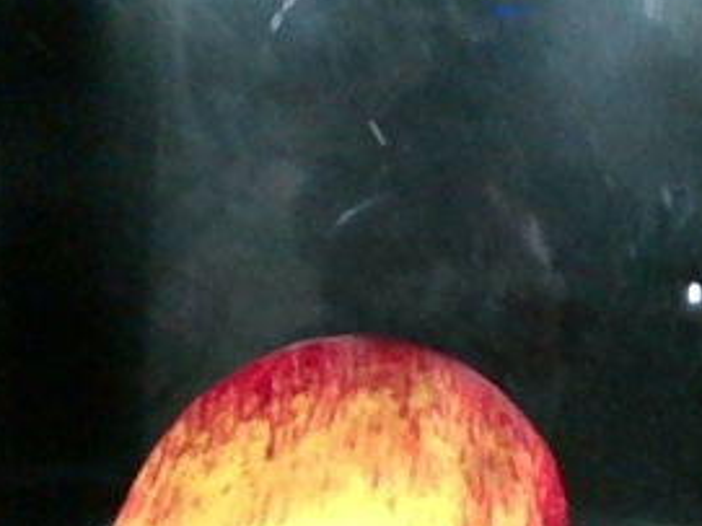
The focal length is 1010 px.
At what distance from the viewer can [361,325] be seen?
0.685ft

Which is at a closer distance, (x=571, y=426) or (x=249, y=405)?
(x=249, y=405)

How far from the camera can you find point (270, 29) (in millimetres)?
195

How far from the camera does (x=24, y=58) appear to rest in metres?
0.206

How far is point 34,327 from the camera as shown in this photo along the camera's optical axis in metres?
0.223

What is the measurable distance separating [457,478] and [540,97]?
87mm

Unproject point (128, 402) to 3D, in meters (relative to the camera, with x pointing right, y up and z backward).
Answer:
(-0.049, -0.031, -0.224)

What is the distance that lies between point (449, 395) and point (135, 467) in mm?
109

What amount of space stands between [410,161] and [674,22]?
56 millimetres

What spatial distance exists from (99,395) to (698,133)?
13.8 cm

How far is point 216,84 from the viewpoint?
200mm

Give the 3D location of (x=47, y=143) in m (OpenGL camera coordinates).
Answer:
(-0.062, 0.025, -0.211)

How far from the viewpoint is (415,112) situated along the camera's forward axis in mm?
194

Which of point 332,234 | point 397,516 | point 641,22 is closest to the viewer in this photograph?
point 397,516

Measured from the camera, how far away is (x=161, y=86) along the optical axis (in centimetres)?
20.3

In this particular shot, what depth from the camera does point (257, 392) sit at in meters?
0.143

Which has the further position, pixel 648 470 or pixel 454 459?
pixel 648 470

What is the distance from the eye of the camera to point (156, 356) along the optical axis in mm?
220

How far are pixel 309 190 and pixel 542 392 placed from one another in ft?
0.207

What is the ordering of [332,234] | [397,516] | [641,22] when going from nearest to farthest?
[397,516]
[641,22]
[332,234]

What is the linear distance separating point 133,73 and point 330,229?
5.0 centimetres

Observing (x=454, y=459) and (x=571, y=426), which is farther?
(x=571, y=426)

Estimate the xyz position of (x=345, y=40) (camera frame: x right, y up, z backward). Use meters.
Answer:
(-0.001, 0.043, -0.193)
